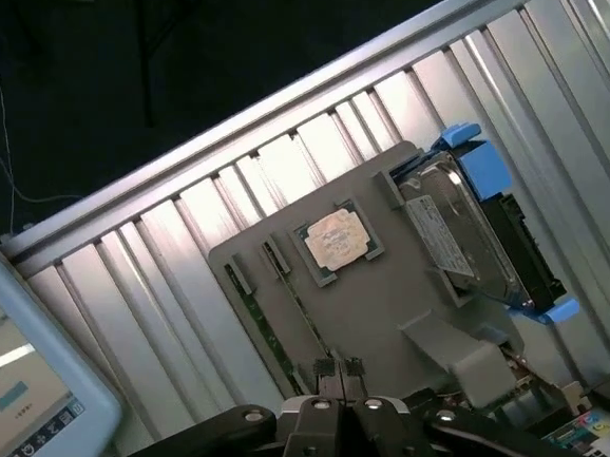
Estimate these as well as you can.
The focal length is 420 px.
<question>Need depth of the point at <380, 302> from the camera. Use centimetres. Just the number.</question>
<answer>36.2</answer>
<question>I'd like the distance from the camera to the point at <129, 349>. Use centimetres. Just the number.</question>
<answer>37.1</answer>
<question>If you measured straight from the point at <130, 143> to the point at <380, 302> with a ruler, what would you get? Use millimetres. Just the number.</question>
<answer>1052</answer>
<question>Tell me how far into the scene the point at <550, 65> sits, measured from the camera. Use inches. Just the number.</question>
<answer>14.9</answer>
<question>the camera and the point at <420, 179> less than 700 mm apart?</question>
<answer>Yes.</answer>
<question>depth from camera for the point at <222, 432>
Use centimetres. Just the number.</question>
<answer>9.1</answer>
